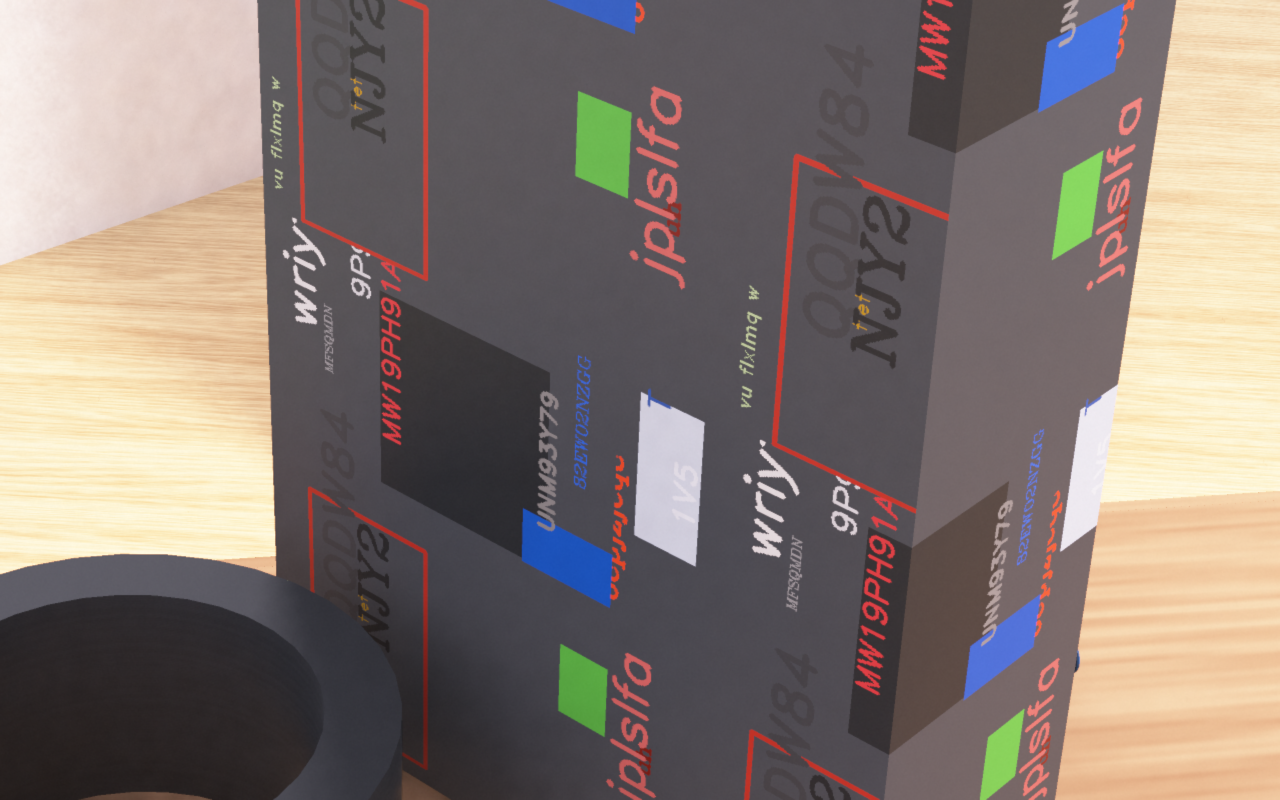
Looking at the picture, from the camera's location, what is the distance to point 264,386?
350.2cm

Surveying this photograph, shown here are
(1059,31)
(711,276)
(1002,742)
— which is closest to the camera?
(1059,31)

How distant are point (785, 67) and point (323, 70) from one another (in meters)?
0.107

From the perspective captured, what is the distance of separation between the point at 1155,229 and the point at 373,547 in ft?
11.622

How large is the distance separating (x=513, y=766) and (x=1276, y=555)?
0.674ft

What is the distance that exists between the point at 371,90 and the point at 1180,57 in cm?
416.0

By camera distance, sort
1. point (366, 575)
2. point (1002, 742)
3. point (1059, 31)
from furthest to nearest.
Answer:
point (366, 575) → point (1002, 742) → point (1059, 31)

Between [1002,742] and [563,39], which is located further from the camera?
[1002,742]

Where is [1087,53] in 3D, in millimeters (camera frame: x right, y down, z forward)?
(69, -53, 424)

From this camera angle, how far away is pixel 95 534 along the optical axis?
3.203 meters

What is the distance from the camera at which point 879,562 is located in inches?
17.55

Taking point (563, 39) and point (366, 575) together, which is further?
point (366, 575)

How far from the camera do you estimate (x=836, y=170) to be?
420 millimetres

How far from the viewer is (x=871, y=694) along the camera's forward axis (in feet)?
1.505

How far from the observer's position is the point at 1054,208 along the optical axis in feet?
1.425

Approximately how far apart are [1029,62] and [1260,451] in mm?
3141

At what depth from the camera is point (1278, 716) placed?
587mm

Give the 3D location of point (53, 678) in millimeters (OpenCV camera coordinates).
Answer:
(-113, 54, 530)

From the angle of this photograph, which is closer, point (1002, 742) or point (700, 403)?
point (700, 403)

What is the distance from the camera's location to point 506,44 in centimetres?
45.8

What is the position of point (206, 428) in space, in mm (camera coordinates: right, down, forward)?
(-536, 35, 3411)

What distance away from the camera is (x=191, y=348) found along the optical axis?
11.733 ft

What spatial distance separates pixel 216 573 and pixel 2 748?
53mm
